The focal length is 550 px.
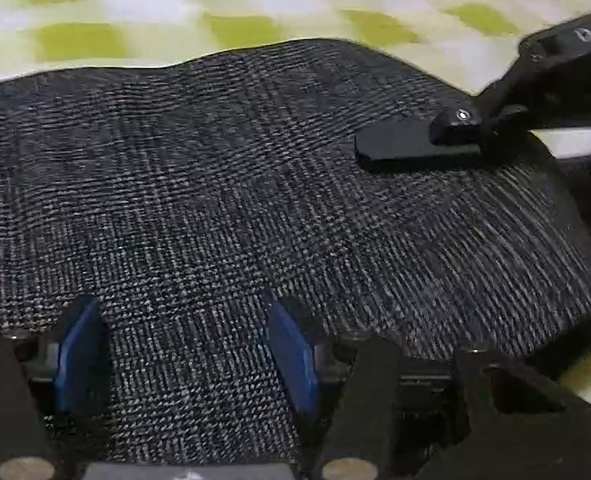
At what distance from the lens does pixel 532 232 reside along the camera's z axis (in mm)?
158

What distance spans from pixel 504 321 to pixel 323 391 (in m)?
0.068

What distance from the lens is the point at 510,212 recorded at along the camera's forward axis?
163mm

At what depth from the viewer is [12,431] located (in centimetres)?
6.5

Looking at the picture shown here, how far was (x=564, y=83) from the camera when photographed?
0.441 feet

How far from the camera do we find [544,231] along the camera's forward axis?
0.158m

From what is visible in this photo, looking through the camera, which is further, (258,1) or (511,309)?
(258,1)

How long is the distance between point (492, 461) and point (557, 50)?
110 mm

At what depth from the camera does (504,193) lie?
0.166 metres

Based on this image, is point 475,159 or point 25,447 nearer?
point 25,447

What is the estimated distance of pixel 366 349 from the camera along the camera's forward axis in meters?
0.100

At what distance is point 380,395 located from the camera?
0.084m

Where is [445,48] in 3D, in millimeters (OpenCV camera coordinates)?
(114, -134, 375)

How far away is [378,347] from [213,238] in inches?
2.80

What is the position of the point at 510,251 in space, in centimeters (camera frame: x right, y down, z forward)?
(6.4, 0.5, 15.5)

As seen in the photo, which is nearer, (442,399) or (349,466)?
(349,466)

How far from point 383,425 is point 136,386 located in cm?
7.1
